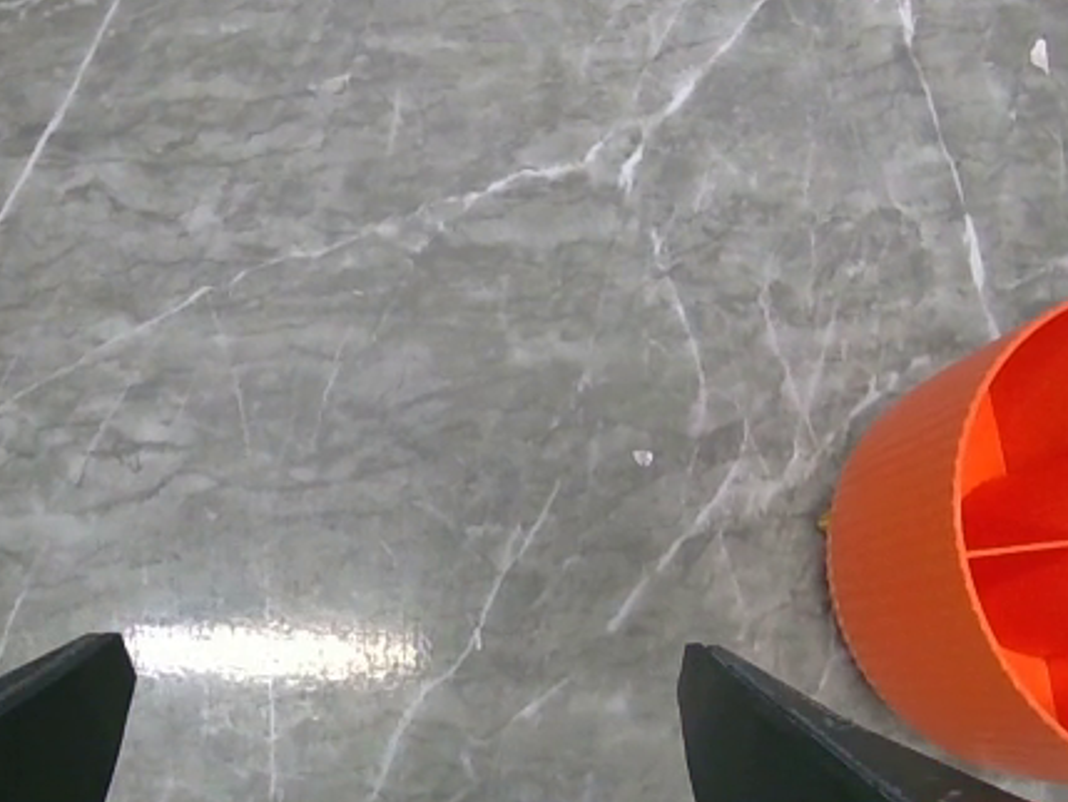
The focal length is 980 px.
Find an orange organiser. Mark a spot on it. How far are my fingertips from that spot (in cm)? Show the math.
Where the fingertips would meet: pixel (401, 662), depth ≈ 14.9 cm
Orange organiser: pixel (1036, 529), depth ≈ 29.1 cm
Ahead = object depth - fingertip depth = 29.1 - 14.9 = 14.2 cm
Right of the fingertips ≈ 18.6 cm
Down from the fingertips ≈ -2.3 cm
Distance = √(ahead² + right² + down²) = √(14.2² + 18.6² + (-2.3)²) = 23.5 cm
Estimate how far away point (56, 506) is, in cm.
34.9
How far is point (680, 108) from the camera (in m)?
0.394
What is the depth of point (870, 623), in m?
0.310
